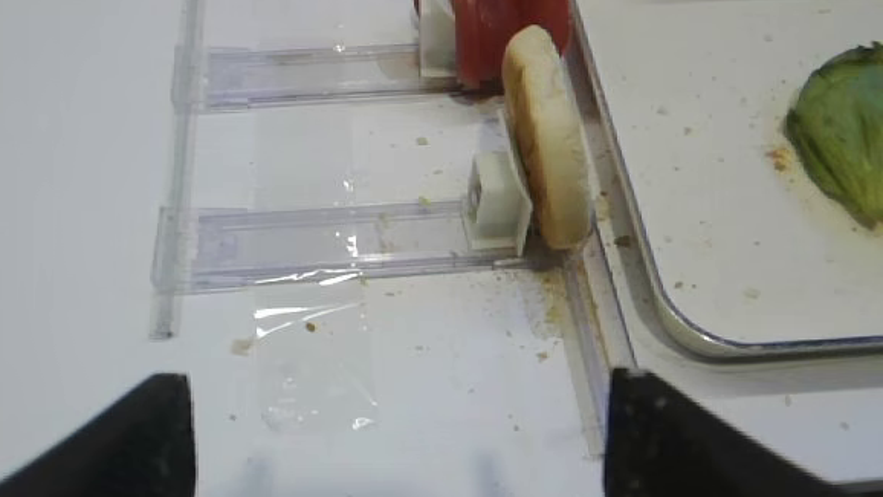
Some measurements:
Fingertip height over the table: 16 cm.
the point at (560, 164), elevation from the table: 8 cm.
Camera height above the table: 27 cm.
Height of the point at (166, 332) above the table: 0 cm.
